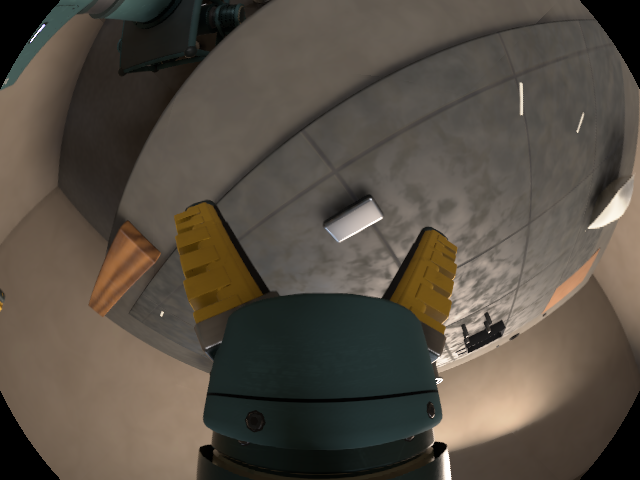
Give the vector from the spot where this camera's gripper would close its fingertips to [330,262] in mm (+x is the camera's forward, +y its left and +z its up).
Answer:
(230, -17, -40)

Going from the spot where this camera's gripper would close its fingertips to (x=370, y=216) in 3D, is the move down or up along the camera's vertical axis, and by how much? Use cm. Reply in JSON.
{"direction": "up", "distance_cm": 2.7}

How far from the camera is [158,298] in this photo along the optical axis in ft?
1.470

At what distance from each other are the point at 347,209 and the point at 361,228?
0.115 ft

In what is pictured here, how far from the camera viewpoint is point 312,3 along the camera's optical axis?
12.0cm

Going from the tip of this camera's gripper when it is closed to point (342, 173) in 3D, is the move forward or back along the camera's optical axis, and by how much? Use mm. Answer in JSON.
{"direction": "forward", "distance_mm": 131}

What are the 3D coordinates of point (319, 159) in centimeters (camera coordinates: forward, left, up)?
(23.7, 0.1, 9.4)

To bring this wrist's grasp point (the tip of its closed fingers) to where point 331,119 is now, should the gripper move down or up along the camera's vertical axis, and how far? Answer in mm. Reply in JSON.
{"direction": "up", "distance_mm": 128}

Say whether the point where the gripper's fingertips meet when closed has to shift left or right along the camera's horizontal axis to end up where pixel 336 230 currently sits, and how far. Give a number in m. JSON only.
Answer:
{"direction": "right", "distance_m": 0.022}

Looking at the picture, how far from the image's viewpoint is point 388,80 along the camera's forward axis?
0.174 meters

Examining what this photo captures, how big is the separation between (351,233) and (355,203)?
45 mm

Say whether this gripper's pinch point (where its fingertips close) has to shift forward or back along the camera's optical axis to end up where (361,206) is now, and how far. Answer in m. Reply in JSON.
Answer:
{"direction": "forward", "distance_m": 0.145}

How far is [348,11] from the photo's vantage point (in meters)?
0.126

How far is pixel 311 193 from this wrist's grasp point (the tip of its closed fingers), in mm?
159

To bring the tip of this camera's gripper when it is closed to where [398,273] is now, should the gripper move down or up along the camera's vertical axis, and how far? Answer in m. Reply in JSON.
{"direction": "down", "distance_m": 0.017}

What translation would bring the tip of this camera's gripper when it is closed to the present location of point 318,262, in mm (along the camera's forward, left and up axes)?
(230, 3, -40)

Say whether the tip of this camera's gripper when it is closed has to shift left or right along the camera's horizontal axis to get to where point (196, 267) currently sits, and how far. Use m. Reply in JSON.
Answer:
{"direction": "left", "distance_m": 0.044}

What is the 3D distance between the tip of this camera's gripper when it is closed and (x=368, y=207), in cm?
16.3

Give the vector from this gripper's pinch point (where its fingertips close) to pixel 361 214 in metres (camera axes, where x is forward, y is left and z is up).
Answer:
(0.153, -0.054, 0.030)

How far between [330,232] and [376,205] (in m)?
0.072
